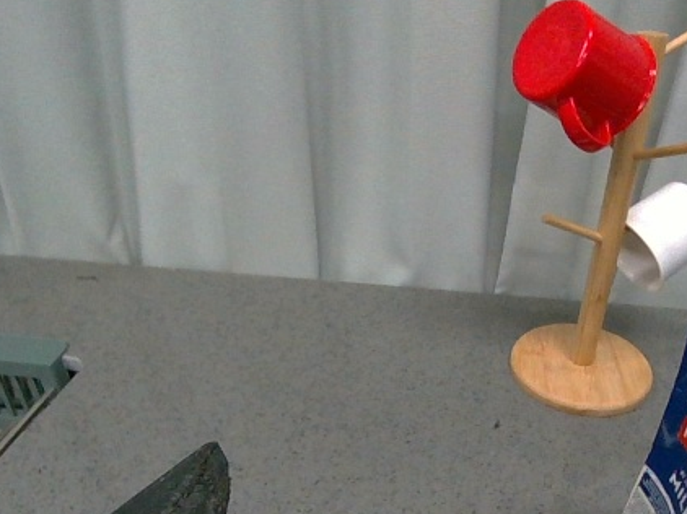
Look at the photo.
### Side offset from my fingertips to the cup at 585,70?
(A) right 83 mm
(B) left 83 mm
(A) right 83 mm

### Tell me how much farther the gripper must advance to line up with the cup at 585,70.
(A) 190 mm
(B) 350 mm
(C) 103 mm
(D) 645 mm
(B) 350 mm

